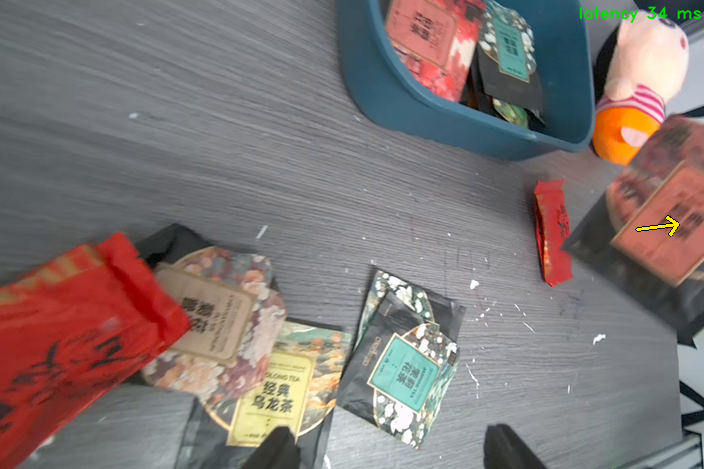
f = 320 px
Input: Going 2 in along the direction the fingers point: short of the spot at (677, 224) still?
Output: Yes.
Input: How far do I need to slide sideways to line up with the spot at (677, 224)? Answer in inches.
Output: Right 6.1 in.
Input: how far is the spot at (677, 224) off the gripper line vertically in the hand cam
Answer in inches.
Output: Up 1.3 in.
